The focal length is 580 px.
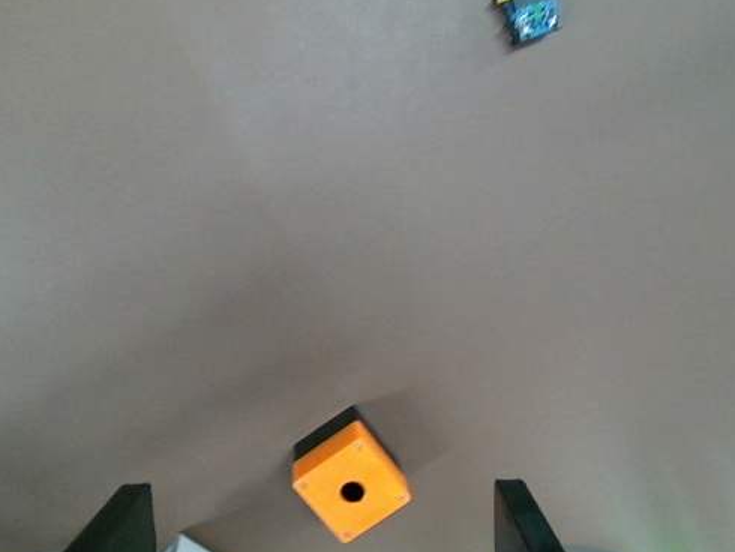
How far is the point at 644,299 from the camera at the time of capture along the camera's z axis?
54.5cm

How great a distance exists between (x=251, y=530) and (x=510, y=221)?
1.259 feet

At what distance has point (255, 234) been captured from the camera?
1.615 feet

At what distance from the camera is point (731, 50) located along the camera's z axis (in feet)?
1.627

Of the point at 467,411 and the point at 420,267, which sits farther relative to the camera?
the point at 467,411

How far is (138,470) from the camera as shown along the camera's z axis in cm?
53.3

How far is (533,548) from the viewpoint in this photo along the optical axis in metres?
0.116

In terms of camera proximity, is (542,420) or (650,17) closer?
(650,17)

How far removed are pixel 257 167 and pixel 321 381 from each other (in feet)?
0.655

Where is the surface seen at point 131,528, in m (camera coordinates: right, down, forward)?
(-0.055, 0.059, 0.134)

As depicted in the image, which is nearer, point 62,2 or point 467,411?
point 62,2

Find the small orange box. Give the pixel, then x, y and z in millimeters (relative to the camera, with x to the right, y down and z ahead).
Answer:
(348, 477), at (-16, 170, 487)

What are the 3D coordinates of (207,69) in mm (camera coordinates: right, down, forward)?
(-126, -163, 457)

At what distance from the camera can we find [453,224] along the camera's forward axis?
1.666 feet

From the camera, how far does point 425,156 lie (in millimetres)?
491

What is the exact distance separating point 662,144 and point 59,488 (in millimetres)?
628

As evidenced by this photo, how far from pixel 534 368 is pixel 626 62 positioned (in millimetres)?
281

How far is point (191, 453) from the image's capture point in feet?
1.754
